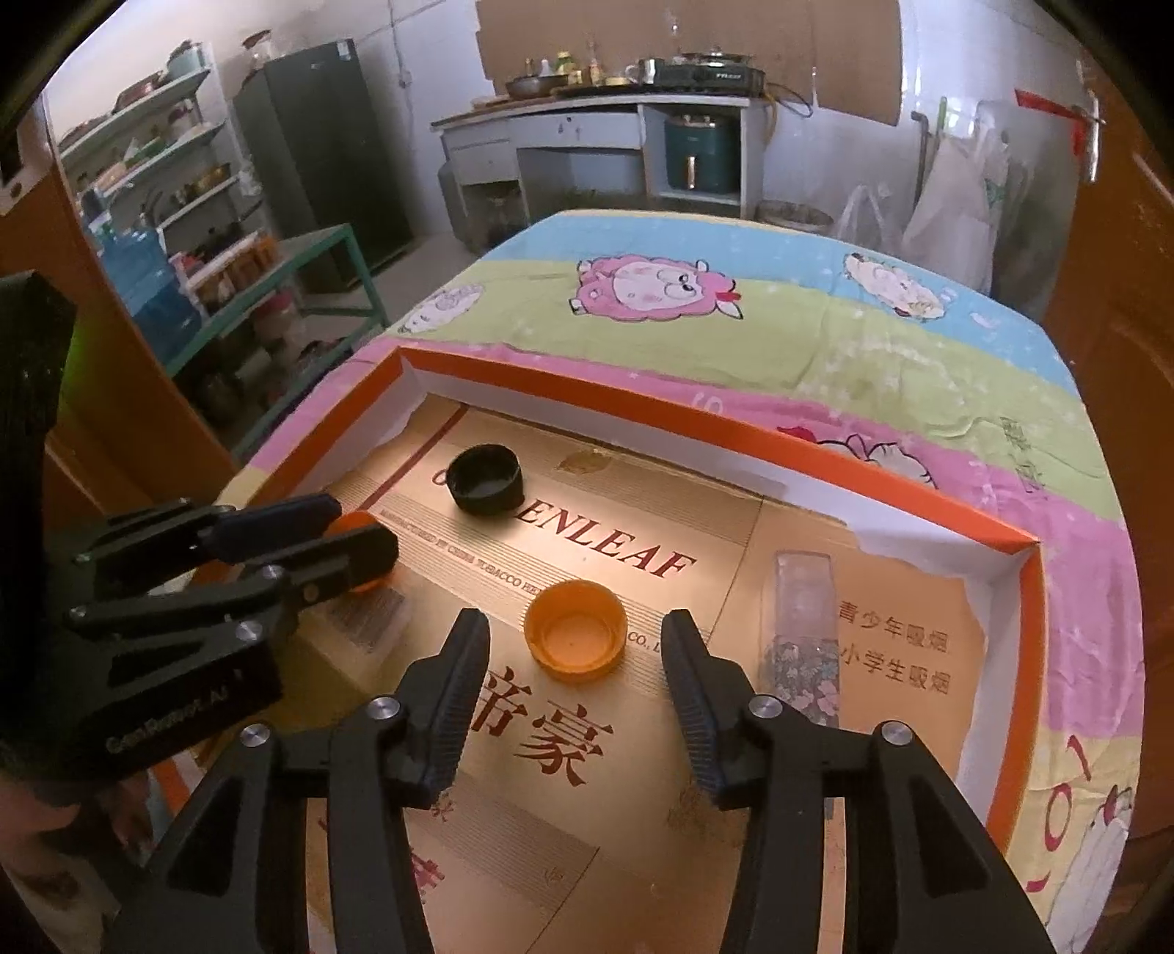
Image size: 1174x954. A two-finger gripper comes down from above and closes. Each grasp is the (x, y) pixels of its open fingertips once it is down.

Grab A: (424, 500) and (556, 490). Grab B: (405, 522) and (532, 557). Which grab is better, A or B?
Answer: A

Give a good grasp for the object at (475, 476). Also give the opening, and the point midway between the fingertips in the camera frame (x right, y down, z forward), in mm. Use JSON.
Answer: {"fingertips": [[430, 512], [546, 460]], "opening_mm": 52, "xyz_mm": [-37, -7, 182]}

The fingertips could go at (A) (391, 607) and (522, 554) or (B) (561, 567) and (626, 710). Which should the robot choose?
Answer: B

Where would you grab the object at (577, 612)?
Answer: [[501, 666], [658, 607]]

